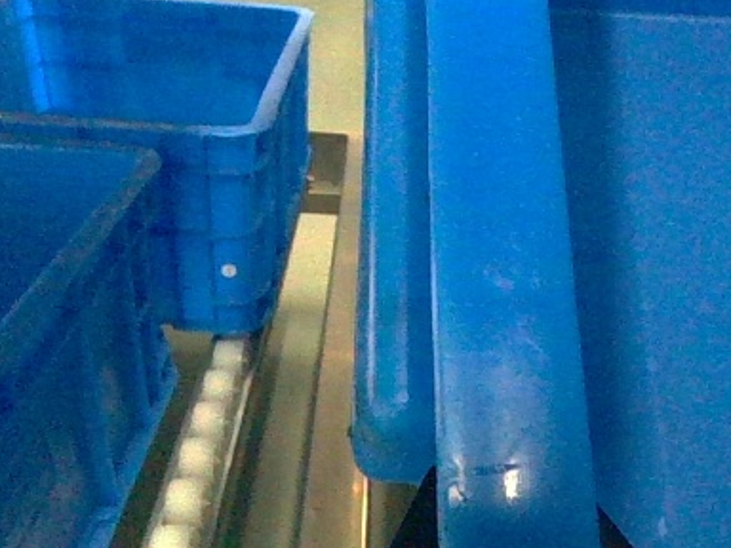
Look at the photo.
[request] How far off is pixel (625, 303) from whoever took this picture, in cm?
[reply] 25.0cm
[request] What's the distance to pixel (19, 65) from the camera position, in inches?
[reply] 34.2in
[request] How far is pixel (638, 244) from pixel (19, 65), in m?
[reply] 0.794m
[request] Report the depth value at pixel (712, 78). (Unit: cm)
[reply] 28.4cm
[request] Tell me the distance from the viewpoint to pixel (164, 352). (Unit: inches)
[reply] 20.4in
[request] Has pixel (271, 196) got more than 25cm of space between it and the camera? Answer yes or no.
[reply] yes
